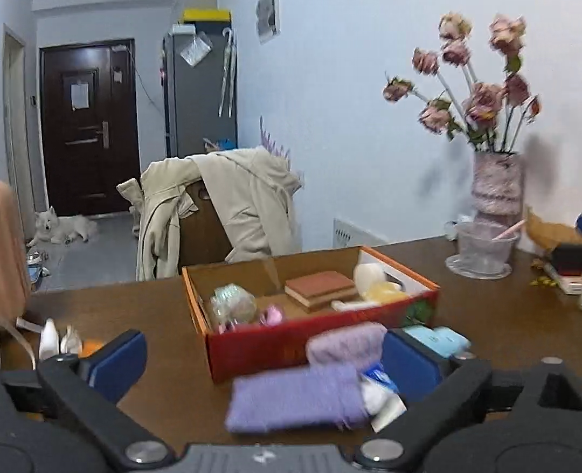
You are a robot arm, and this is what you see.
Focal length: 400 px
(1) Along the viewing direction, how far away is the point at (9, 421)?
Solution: Its depth is about 0.06 meters.
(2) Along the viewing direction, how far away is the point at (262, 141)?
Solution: Its depth is about 2.68 meters.
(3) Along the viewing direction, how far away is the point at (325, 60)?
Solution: Its depth is about 1.75 meters.
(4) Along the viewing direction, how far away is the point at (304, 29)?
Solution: Its depth is about 1.88 meters.
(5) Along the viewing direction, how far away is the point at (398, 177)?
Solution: Its depth is about 1.40 meters.
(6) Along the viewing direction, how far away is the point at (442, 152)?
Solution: Its depth is about 1.17 meters.
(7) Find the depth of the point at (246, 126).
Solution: 2.98 meters from the camera.
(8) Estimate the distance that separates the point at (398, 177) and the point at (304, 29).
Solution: Straight line: 1.03 meters.
